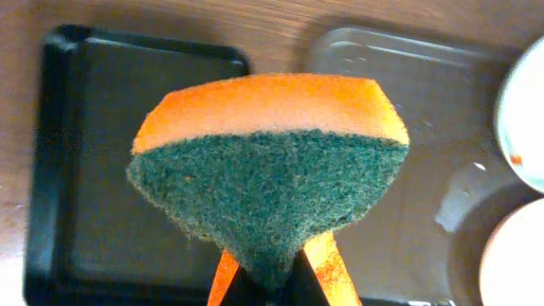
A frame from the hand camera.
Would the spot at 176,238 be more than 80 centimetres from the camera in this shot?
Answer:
no
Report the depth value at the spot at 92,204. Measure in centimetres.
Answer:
~35.7 centimetres
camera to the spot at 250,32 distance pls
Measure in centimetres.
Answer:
~35.3 centimetres
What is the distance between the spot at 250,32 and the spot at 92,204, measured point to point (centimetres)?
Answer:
~24.1 centimetres
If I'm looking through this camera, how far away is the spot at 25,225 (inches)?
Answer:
~13.9 inches
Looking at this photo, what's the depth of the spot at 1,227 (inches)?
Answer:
~13.9 inches
